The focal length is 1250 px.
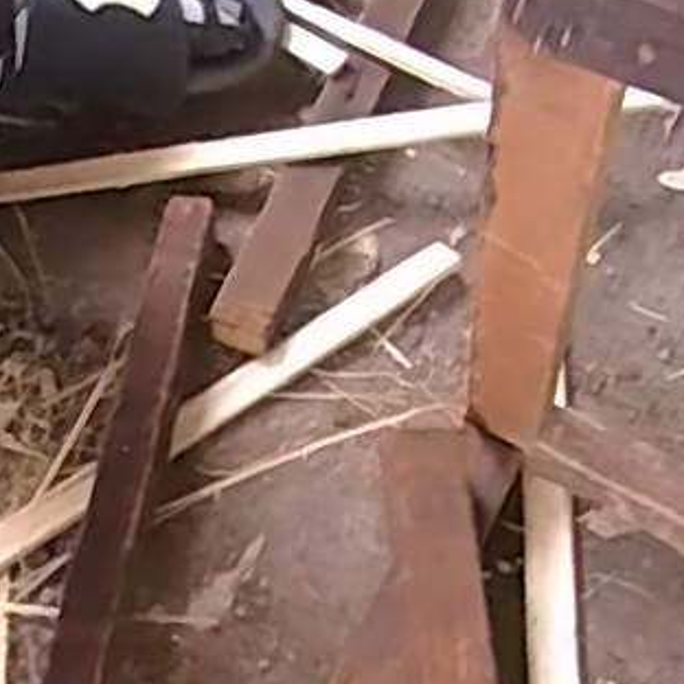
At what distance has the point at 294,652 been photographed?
51.0 cm

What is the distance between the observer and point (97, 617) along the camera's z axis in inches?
18.52

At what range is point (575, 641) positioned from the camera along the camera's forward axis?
510 millimetres

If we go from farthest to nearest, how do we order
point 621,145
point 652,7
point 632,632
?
point 621,145
point 632,632
point 652,7

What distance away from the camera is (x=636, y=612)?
52.1 centimetres

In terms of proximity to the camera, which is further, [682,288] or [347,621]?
[682,288]

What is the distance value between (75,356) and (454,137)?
212mm

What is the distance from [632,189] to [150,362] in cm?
26.5

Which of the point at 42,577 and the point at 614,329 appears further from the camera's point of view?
the point at 614,329

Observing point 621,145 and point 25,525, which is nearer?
point 25,525

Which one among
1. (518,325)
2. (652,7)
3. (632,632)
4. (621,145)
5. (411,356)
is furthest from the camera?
(621,145)

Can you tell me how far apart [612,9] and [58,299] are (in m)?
0.375

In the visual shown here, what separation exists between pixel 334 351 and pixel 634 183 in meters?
0.186

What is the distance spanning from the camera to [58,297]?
59.0 centimetres

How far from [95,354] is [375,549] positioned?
0.158m

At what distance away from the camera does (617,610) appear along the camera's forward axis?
52.1 centimetres

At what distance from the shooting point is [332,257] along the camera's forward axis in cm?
60.5

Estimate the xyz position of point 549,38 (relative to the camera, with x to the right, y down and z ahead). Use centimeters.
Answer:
(4.9, -7.1, 29.1)

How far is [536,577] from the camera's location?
20.52 inches

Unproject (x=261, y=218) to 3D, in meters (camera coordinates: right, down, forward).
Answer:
(-0.039, -0.060, 0.605)

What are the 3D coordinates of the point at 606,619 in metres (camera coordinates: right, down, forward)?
(0.104, 0.109, 0.519)

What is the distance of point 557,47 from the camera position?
29.1 centimetres

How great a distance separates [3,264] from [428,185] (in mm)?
215
